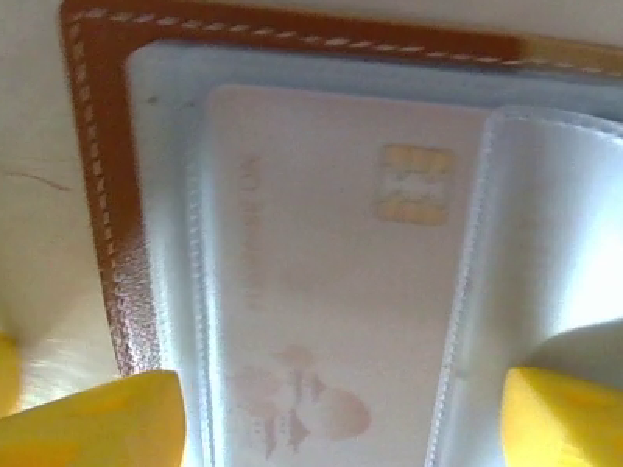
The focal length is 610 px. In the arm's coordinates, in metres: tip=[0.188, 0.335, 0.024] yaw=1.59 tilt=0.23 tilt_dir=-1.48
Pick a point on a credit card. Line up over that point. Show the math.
Credit card: at (324, 262)
Where the gripper would land: (354, 356)
Offset right in the picture: about -0.005 m
Offset up in the picture: about 0.018 m
Picture right, in the arm's axes = (cos(yaw), sin(yaw)) = (cos(1.59), sin(1.59)) = (-0.019, 1.000)
Picture up, in the arm's axes = (-sin(yaw), cos(yaw)) = (-1.000, -0.019)
Move = offset right * picture right + offset up * picture up = -0.005 * (-0.019, 1.000) + 0.018 * (-1.000, -0.019) = (-0.018, -0.005) m
Target = tip + move = (0.188, 0.335) + (-0.018, -0.005) = (0.170, 0.330) m
Distance to move = sqrt((-0.018)^2 + (-0.005)^2) = 0.019 m
Already lined up (within 0.02 m)? 0.019 < 0.02, so yes
